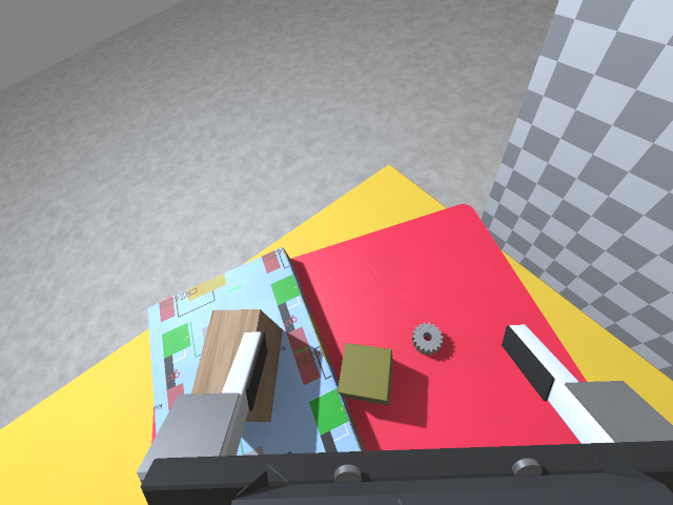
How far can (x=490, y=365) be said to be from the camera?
280mm

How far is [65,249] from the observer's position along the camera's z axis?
5.816 feet

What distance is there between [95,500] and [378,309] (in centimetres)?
31.4

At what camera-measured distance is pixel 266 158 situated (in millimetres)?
1857

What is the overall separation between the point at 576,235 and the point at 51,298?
2.211 meters

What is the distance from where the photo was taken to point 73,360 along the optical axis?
1.399 metres

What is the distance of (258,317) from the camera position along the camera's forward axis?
0.829 ft

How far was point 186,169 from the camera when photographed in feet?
6.364

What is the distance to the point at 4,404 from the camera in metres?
1.349

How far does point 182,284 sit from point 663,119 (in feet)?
5.367

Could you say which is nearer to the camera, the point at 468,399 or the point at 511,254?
the point at 468,399

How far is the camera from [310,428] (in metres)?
0.256

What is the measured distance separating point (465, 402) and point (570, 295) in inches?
25.77

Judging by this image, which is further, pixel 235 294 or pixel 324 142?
pixel 324 142

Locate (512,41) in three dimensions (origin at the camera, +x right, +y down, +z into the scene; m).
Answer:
(1.130, -1.353, 1.996)

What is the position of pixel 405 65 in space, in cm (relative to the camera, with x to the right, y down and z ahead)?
(46.0, -124.6, 207.6)

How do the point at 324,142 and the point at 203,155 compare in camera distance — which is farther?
the point at 203,155

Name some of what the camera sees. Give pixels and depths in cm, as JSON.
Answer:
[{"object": "block", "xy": [225, 350], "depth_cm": 24.3}, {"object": "gear", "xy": [429, 334], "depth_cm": 29.2}, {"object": "cube", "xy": [366, 374], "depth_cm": 25.7}, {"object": "book", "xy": [300, 366], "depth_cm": 28.4}]
